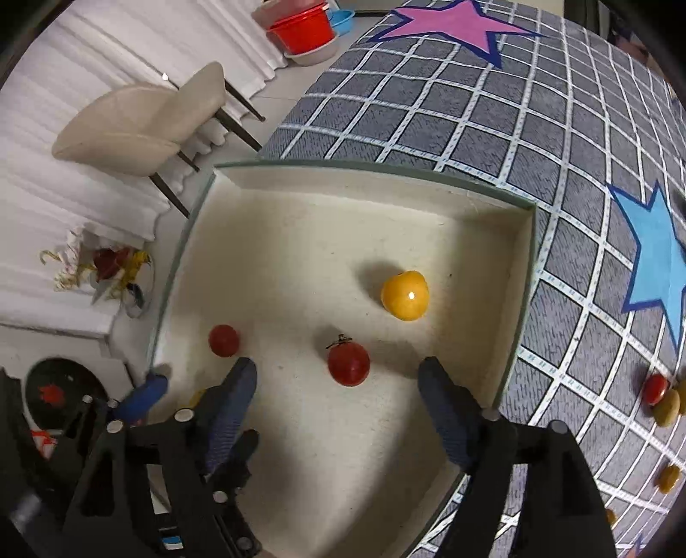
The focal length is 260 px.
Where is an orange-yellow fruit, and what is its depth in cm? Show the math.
Pixel: (405, 295)
Endpoints: (383, 306), (429, 288)
Size in pixels = √((429 - 383)² + (306 - 288)²) = 49 px
True size ≈ 2.3 cm
Distance = focal length × true size / size in pixels = 260 × 2.3 / 49 = 12.2 cm
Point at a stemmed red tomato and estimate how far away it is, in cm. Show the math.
Pixel: (348, 363)
Endpoints: (329, 344), (364, 379)
Size in pixels = √((364 - 329)² + (379 - 344)²) = 49 px
True size ≈ 2.4 cm
Distance = focal length × true size / size in pixels = 260 × 2.4 / 49 = 12.7 cm
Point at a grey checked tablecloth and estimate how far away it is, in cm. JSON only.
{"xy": [429, 107], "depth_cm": 15.1}
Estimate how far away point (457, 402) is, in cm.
7.8
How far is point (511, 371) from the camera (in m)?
0.082
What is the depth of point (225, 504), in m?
0.088
